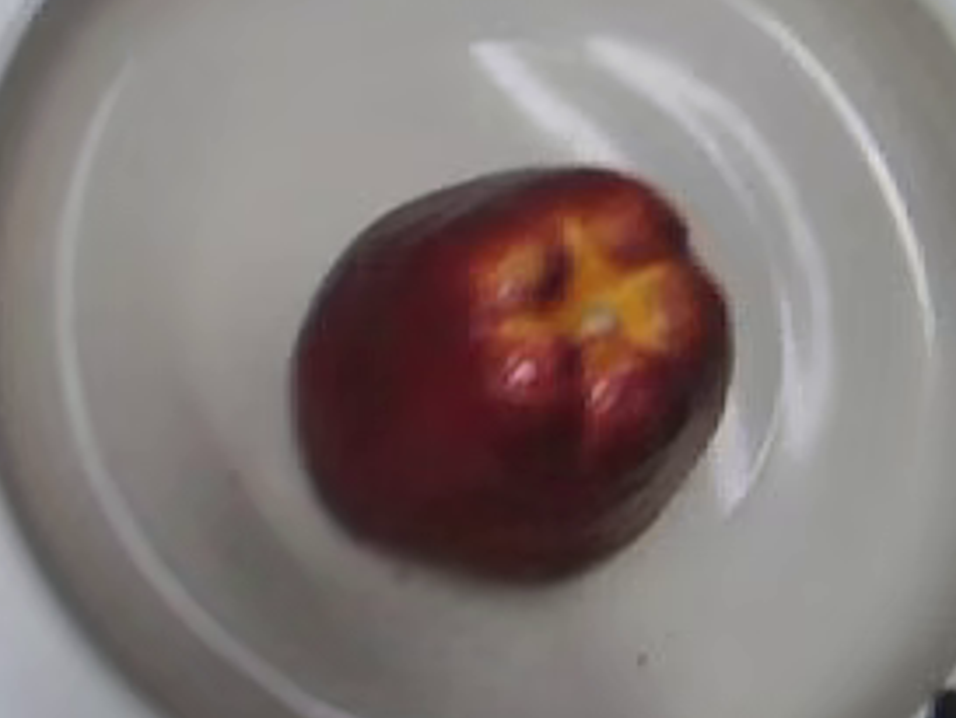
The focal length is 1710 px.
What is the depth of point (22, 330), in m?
0.30
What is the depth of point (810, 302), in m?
0.34
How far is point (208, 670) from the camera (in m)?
0.30
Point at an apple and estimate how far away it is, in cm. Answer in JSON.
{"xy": [516, 341], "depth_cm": 26.8}
